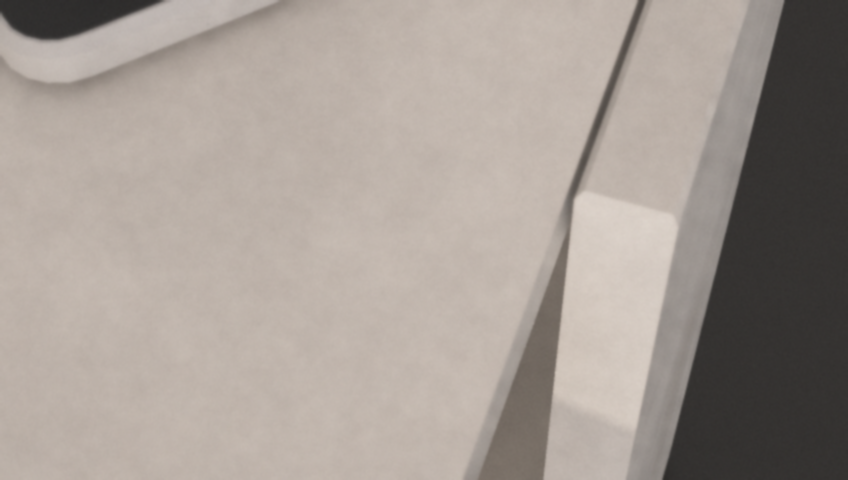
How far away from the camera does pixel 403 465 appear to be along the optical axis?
19.0cm

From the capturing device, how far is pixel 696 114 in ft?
0.716

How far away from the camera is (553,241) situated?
0.211m

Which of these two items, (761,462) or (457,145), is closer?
(457,145)

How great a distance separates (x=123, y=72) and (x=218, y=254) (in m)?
0.034

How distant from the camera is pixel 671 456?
0.668 m

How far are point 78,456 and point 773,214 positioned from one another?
0.579m

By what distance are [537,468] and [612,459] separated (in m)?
0.154

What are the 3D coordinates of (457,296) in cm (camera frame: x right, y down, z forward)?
(0.4, 0.7, 20.3)

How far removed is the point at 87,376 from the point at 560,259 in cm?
27.1

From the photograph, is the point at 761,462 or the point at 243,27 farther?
the point at 761,462

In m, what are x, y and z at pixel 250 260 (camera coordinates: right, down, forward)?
(-0.022, 0.003, 0.206)

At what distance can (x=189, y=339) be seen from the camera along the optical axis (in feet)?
0.656

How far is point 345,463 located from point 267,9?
0.237ft

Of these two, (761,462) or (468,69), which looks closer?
(468,69)

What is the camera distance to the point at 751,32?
27.1 centimetres

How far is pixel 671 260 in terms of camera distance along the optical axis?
216 mm

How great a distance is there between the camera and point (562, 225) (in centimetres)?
21.6

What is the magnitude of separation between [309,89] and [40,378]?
55mm

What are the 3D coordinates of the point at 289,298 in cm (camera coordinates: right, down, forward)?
(-1.7, 0.7, 20.3)

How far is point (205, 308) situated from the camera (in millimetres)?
202
